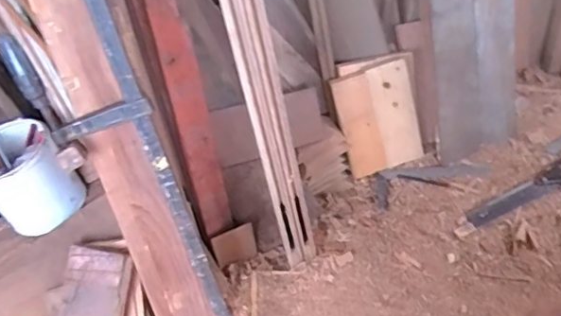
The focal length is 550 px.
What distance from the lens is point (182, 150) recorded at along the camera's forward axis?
3.879ft

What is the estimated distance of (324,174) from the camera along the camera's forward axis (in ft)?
4.742

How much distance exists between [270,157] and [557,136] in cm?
83.4

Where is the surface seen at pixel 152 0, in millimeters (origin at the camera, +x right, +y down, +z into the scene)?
(-233, -287, 1001)

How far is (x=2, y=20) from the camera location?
113.4cm

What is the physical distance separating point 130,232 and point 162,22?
0.399 meters

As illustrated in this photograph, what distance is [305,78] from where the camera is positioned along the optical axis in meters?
1.444

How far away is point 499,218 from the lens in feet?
4.325

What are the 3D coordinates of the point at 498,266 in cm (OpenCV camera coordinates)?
(50.6, 25.2, 125.6)

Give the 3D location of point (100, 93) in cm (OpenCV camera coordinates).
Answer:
(-28.4, -10.2, 86.9)

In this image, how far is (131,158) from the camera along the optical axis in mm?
938

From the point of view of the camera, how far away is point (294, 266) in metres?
1.317

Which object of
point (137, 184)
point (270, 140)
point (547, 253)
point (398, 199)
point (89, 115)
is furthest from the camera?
point (398, 199)

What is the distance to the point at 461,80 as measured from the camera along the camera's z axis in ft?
4.572

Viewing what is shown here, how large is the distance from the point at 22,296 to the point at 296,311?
60.1cm

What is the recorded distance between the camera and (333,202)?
1448 millimetres

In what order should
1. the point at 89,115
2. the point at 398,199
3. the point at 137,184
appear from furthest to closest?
1. the point at 398,199
2. the point at 137,184
3. the point at 89,115

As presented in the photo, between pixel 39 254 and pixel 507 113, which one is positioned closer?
pixel 39 254

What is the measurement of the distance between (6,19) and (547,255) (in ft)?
4.230

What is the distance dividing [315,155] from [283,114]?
31.8 cm

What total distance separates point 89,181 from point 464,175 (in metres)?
0.932

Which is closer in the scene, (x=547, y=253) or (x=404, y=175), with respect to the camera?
(x=547, y=253)
